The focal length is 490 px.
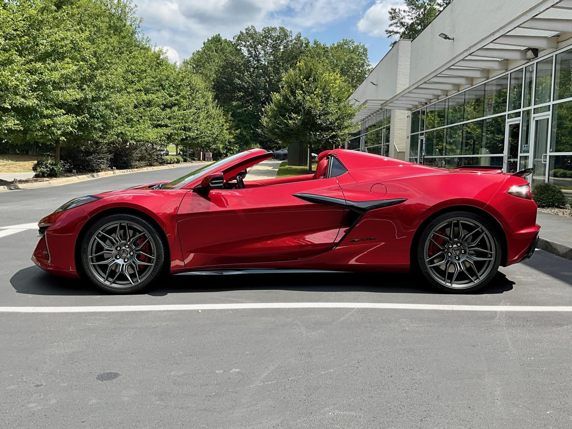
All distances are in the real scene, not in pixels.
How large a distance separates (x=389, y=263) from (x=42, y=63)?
17024 millimetres

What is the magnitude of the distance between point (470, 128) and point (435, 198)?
14459 millimetres

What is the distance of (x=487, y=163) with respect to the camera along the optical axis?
16.0 meters

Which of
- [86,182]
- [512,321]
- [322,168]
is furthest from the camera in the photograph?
[86,182]

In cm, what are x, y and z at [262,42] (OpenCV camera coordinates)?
(-354, -2595, 7456)

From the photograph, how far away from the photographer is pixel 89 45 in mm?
23094

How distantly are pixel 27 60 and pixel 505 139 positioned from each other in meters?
16.2

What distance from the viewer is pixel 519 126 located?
551 inches

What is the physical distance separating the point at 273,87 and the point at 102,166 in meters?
47.8

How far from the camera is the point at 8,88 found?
15734 mm

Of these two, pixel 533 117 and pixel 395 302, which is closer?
pixel 395 302

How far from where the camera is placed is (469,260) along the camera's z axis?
463cm

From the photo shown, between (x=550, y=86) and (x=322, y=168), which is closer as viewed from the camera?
(x=322, y=168)

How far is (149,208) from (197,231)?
1.54ft

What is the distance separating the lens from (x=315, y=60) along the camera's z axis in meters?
27.8

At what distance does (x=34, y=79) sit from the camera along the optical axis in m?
16.3

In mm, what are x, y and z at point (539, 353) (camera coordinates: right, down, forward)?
(1670, 915, 3254)

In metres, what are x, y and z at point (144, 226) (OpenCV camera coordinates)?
(-1.26, 0.10, 4.42)

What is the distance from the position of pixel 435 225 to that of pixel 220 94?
246 feet

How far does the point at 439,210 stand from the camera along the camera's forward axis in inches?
180

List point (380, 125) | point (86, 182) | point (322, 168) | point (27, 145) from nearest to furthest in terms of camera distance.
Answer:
point (322, 168) < point (86, 182) < point (380, 125) < point (27, 145)

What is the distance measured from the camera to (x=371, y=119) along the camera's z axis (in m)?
39.9

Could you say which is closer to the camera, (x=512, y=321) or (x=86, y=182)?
(x=512, y=321)
